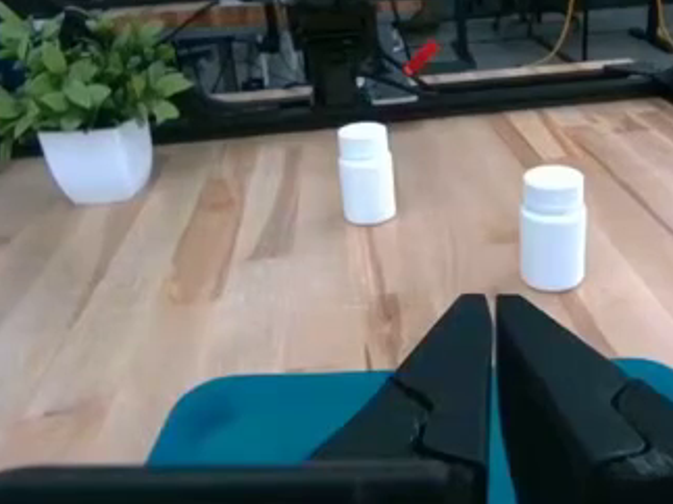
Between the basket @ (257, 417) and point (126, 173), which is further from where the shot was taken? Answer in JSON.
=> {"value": "point (126, 173)"}
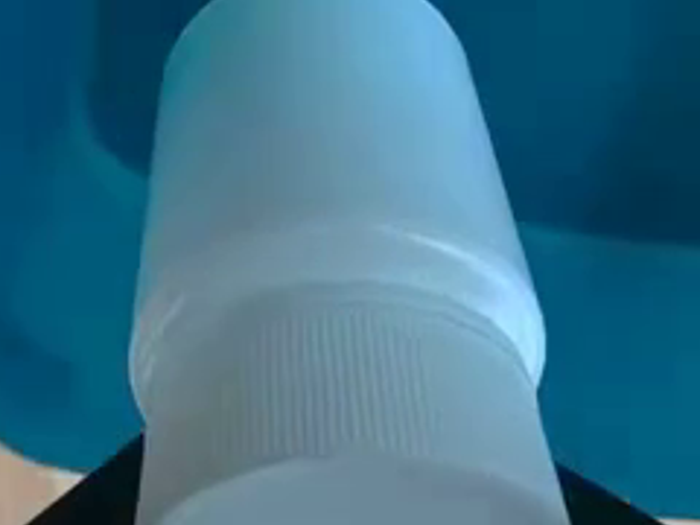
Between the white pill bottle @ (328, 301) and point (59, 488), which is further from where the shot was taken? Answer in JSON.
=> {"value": "point (59, 488)"}
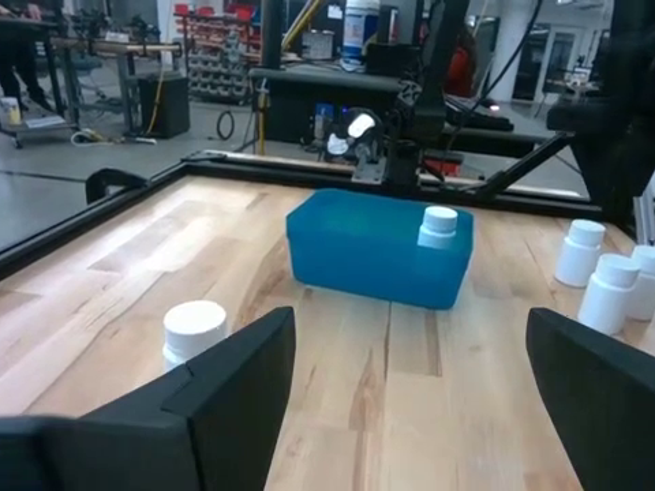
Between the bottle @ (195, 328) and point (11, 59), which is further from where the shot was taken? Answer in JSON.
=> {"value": "point (11, 59)"}
